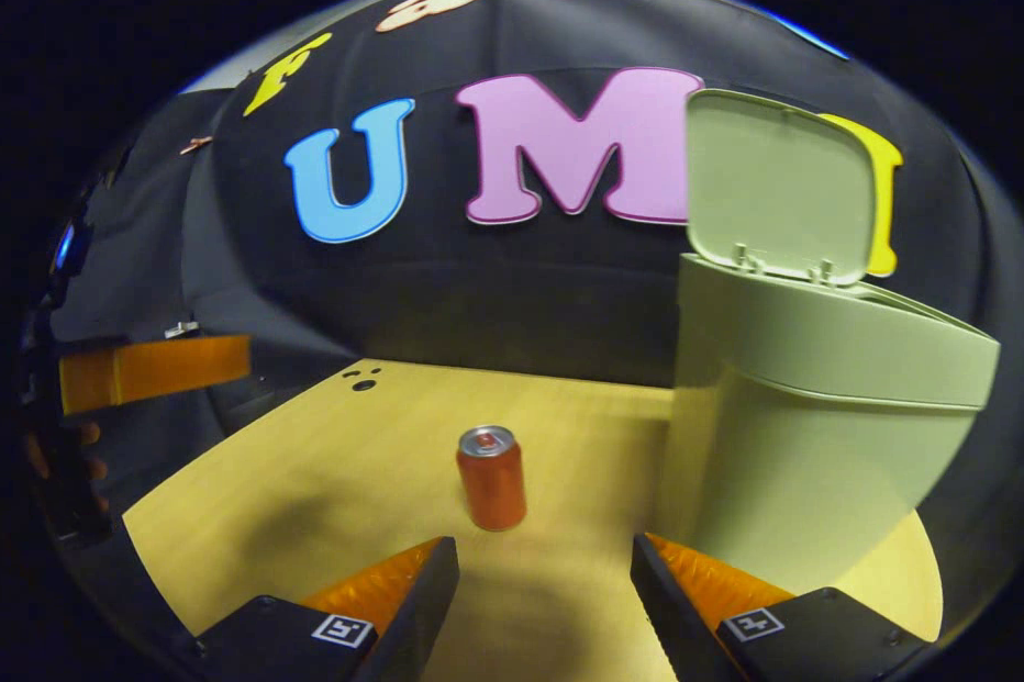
Query: When you look at this photo, can you tell me which of the two, the red pop can at x=492, y=478 or the pale green bin at x=824, y=448, is positioned farther away from the camera that took it?
Result: The red pop can
Query: Work out how far the light wooden table at x=330, y=460 is from the camera's viewpoint. A rough figure will do.
Result: Approximately 19 in
Query: 5.4 in of clearance, enough for the red pop can at x=492, y=478? Answer yes or no.
Result: Yes
Query: What is the Euclidean distance between the pale green bin at x=824, y=448 and the light wooden table at x=330, y=460? A rough figure will do.
Result: Approximately 23 in
